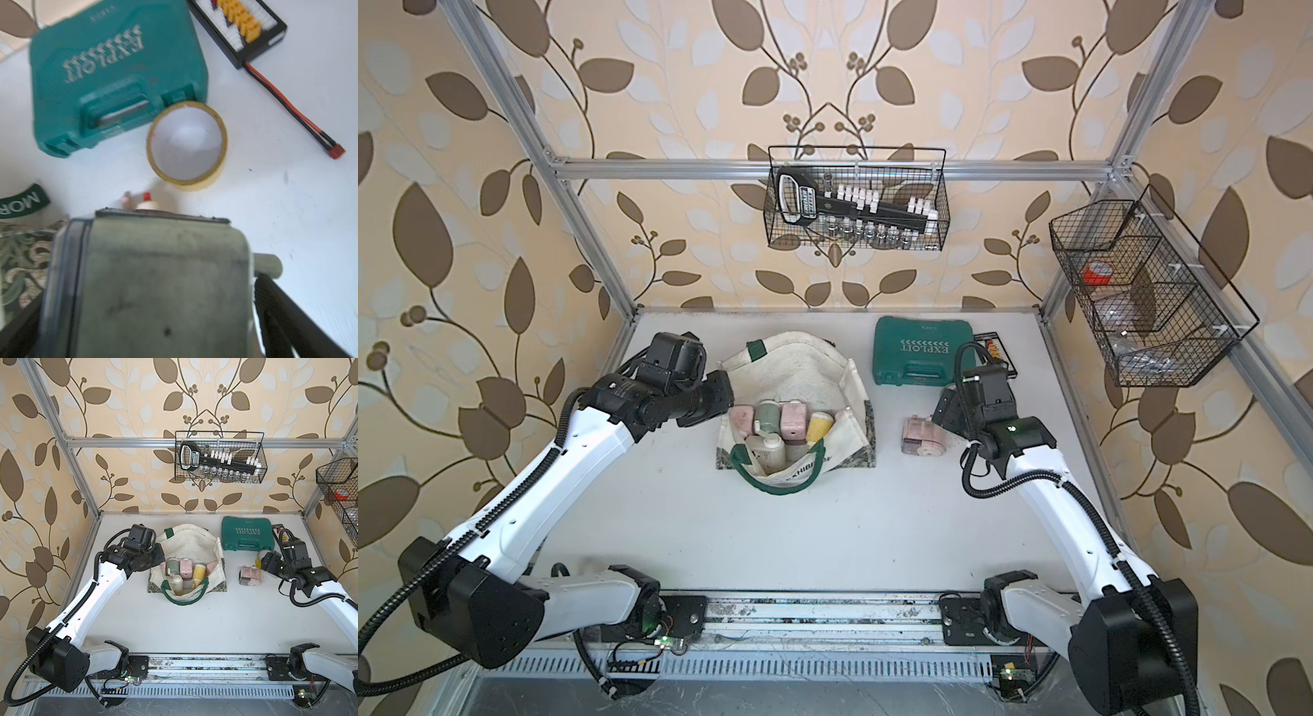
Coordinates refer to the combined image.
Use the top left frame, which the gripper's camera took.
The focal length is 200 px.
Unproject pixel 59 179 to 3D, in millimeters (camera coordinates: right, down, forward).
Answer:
(-190, 1, 296)

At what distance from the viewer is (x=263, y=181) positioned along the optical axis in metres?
0.251

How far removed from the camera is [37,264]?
0.214 m

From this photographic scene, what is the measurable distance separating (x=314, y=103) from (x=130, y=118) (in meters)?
0.224

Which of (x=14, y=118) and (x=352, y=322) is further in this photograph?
(x=14, y=118)

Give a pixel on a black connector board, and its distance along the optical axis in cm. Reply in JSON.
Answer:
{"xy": [236, 24], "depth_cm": 27.7}

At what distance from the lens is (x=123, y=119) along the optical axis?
251 millimetres

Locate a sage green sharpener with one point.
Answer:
[153, 262]

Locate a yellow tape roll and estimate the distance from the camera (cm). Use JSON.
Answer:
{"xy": [187, 146], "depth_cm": 27.1}

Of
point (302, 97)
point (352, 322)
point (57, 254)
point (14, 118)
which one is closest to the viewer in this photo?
point (57, 254)

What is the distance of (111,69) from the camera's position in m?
0.246

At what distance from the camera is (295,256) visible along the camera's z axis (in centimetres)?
23.2

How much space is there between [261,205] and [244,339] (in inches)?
7.74

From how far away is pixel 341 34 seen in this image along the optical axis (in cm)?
27.8

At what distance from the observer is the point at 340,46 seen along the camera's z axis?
0.275 m

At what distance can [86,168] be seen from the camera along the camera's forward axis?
0.956ft

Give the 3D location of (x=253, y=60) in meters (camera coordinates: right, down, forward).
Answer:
(0.099, -0.149, 0.285)

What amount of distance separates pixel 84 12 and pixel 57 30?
0.046m

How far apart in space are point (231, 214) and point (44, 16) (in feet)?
1.563

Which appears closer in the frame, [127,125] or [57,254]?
[57,254]
